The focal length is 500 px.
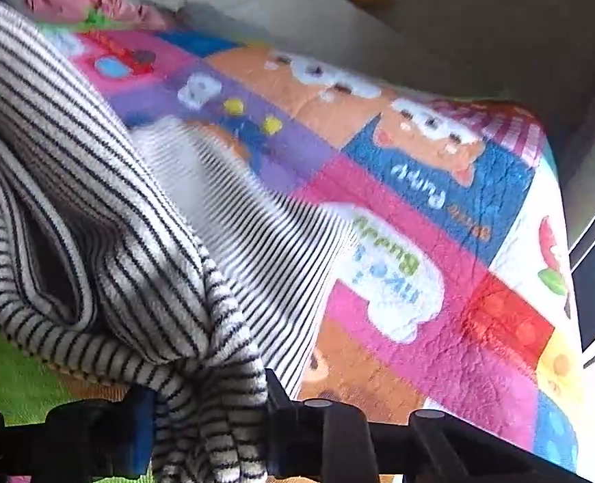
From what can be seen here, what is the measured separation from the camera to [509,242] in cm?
51.1

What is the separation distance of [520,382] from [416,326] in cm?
11.1

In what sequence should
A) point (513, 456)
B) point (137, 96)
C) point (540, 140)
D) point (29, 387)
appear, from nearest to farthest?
point (513, 456) → point (29, 387) → point (137, 96) → point (540, 140)

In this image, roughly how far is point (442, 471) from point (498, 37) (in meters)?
1.42

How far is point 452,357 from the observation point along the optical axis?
0.41 metres

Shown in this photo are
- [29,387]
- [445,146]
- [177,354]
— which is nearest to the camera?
[177,354]

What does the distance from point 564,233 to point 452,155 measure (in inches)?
6.98

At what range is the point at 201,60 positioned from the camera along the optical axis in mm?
569

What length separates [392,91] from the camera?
0.62 m

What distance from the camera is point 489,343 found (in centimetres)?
44.2

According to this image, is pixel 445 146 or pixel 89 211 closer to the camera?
pixel 89 211

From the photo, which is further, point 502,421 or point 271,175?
point 271,175

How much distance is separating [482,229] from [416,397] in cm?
23.4

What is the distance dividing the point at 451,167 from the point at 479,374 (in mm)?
244

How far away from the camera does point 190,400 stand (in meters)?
0.12

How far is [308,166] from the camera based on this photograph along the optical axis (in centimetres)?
51.2

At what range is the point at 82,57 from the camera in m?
0.49

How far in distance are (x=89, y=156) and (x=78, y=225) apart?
1.8 cm

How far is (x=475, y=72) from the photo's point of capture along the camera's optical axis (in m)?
1.29

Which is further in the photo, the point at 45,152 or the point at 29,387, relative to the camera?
the point at 29,387

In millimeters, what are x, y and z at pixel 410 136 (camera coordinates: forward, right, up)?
(559, 129, 116)

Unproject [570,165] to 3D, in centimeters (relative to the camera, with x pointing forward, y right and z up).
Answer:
(75.6, 45.8, 12.5)

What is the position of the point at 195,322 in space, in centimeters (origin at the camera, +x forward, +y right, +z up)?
(11.3, -2.3, -1.8)
